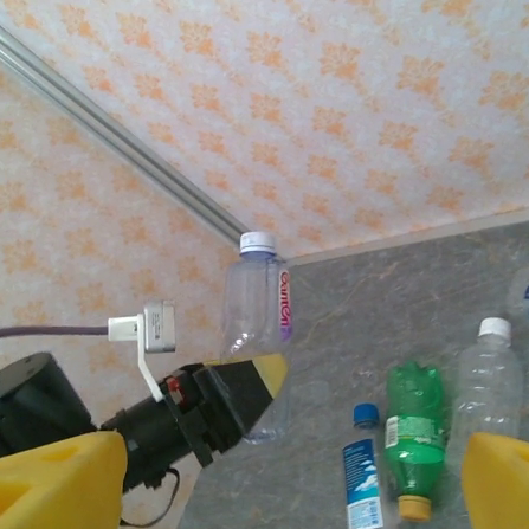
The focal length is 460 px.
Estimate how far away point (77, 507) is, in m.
0.074
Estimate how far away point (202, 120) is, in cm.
71.2
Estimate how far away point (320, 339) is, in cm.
74.1
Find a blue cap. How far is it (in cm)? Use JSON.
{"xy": [366, 413], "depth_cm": 54.3}
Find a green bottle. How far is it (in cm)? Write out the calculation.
Location: (413, 452)
Edge pixels: (414, 362), (414, 520)
Size in pixels = 520 − 362 = 158 px
Actual size ≈ 15.9 cm
Distance = focal length × actual size / size in pixels = 460 × 15.9 / 158 = 46.3 cm
